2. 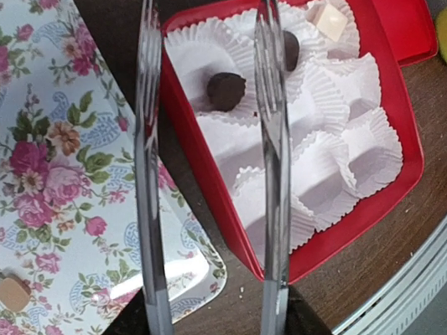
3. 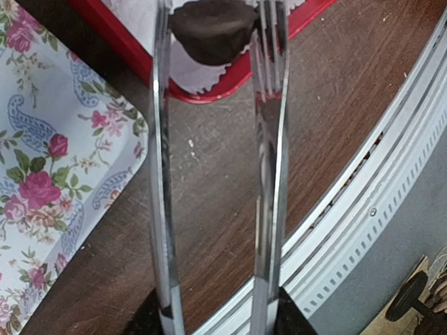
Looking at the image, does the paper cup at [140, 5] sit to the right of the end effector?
No
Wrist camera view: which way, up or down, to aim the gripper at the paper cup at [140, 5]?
For pointing at the paper cup at [140, 5], the required shift in the wrist image is up.
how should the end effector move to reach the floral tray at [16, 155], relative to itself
For the tool tip to get to the floral tray at [16, 155], move it 11.5 cm left, 3.0 cm up and 5.8 cm forward.
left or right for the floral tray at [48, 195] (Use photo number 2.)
For alignment with the floral tray at [48, 195], the direction of travel is left.
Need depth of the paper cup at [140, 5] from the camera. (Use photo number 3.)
The camera is separated from the paper cup at [140, 5] by 13.1 cm.
